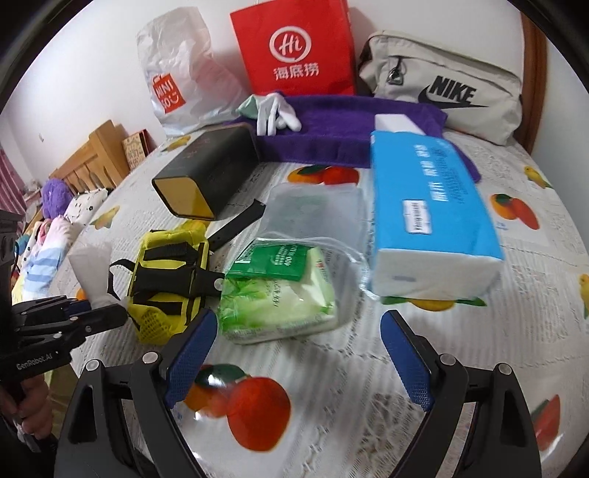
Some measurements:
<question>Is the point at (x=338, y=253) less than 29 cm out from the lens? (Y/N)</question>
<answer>Y</answer>
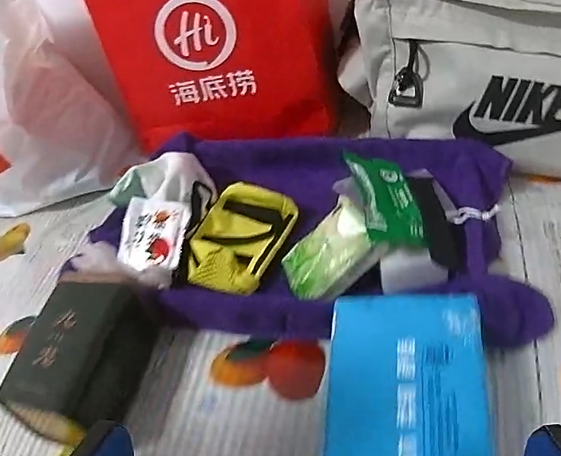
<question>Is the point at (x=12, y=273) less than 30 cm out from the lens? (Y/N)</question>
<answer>N</answer>
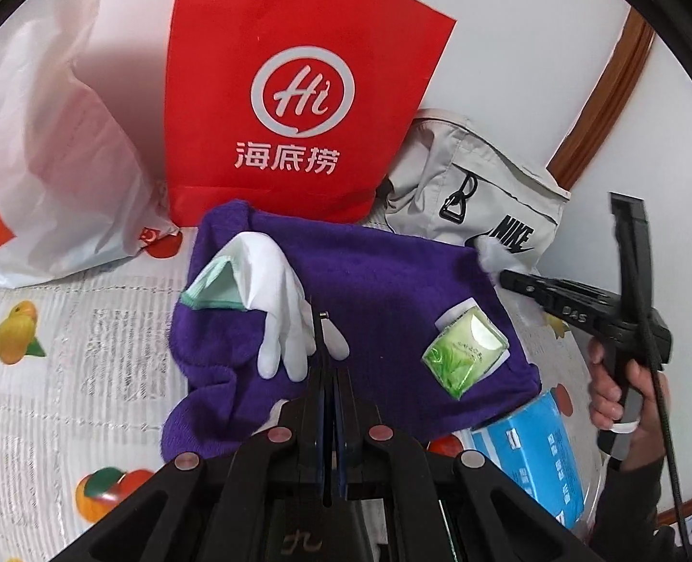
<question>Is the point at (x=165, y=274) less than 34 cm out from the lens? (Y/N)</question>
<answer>Y</answer>
